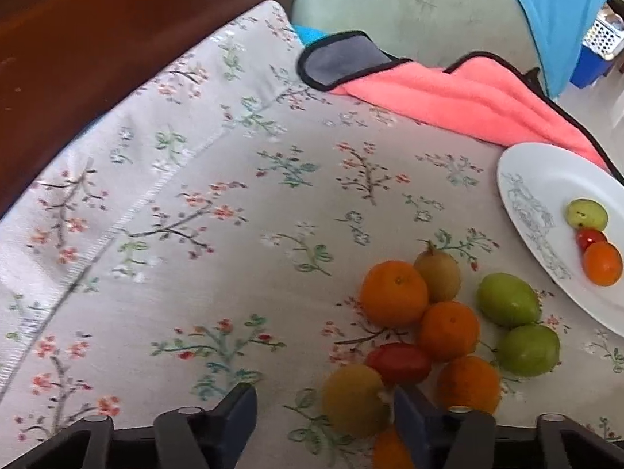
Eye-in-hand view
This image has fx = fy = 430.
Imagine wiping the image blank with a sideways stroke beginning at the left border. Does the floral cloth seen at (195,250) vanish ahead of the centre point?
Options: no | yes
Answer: yes
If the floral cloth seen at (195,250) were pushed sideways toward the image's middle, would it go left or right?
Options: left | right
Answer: right
